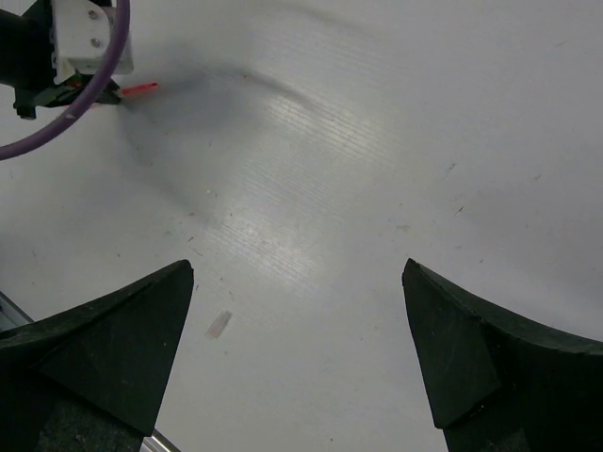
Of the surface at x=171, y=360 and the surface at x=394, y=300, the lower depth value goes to the surface at x=171, y=360.
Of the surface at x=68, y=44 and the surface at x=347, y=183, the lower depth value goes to the surface at x=68, y=44.
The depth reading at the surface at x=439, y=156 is 12.0 in.
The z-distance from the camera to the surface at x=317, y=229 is 13.5 in.
